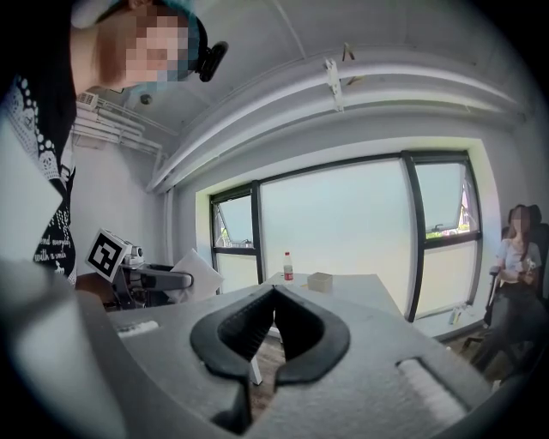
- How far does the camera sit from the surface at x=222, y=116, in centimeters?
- 77.6 centimeters.
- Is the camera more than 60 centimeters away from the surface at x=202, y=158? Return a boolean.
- true
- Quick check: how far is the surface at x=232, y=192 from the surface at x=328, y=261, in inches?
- Roughly 58.9 inches.
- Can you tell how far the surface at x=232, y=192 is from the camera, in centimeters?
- 175.4 centimeters.
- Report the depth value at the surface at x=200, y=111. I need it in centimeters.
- 162.5 centimeters from the camera.
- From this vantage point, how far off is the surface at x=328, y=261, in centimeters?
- Looks like 123.8 centimeters.
